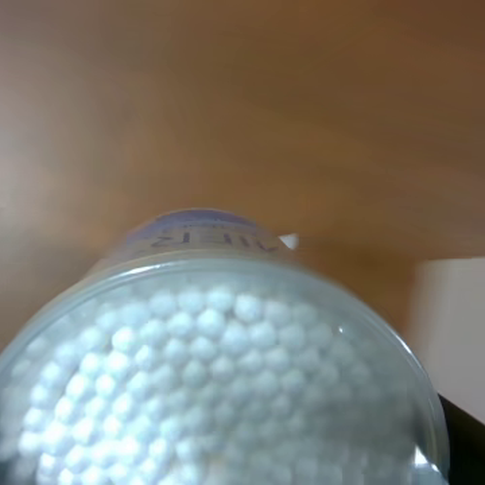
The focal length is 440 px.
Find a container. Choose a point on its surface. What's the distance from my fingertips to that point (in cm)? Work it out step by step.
Where the fingertips would meet: at (210, 398), depth ≈ 9.5 cm
Container: at (205, 369), depth ≈ 7.4 cm
Forward = object depth − fingertip depth = 7.4 − 9.5 = -2.1 cm
Right of the fingertips ≈ -0.1 cm
Down from the fingertips ≈ -1.2 cm
Straight-line distance = √(forward² + right² + down²) = √((-2.1)² + (-0.1)² + (-1.2)²) = 2.4 cm
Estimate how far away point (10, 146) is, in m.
0.27
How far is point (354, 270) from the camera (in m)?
0.30
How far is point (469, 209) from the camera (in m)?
0.31
